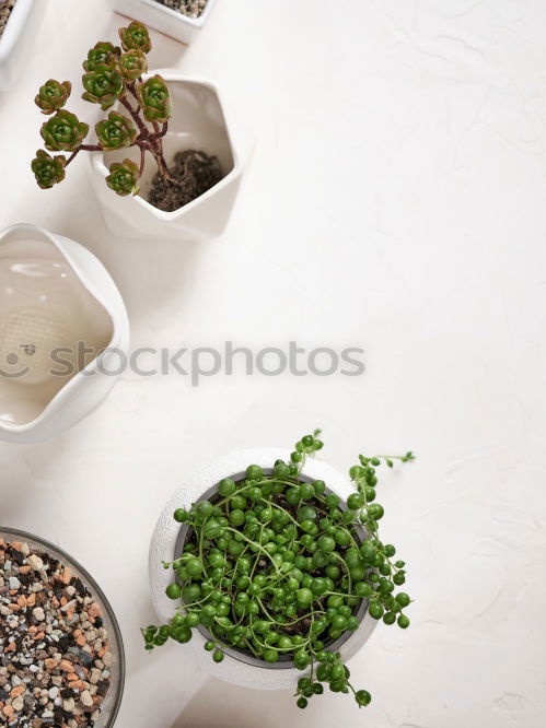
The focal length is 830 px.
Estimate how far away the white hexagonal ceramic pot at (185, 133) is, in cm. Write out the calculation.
Edges: (168, 71), (168, 240)
Actual size ≈ 20.4 cm
Size in the image = 240 − 71 = 169 px
Depth = focal length × actual size / size in the image = 830 × 20.4 / 169 = 100.2 cm
